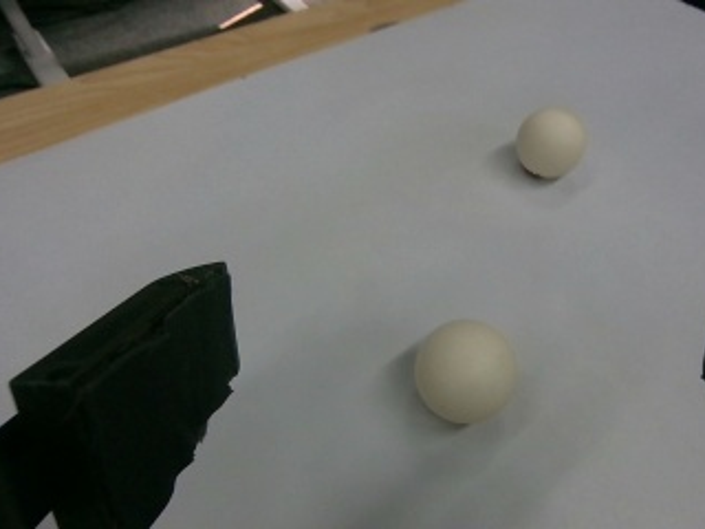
### narrower than 4 inches, the ball located at <465, 362>? (yes/no)
Yes

